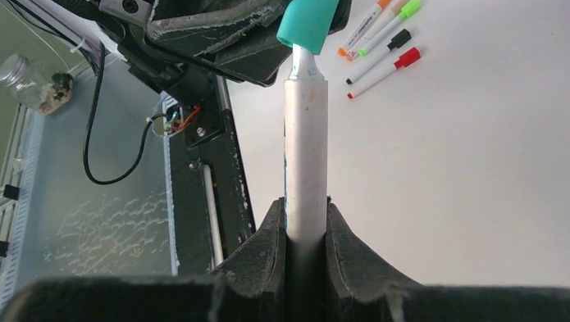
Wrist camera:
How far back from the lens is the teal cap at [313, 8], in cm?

Roughly 9.0cm from the viewpoint.

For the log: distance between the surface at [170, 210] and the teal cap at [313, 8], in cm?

About 48.6cm, straight-line.

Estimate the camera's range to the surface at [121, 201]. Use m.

Somewhere near 0.590m.

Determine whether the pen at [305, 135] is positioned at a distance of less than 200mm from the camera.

Yes.

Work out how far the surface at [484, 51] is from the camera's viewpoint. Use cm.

Estimated at 40.5cm.

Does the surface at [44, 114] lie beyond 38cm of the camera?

Yes.

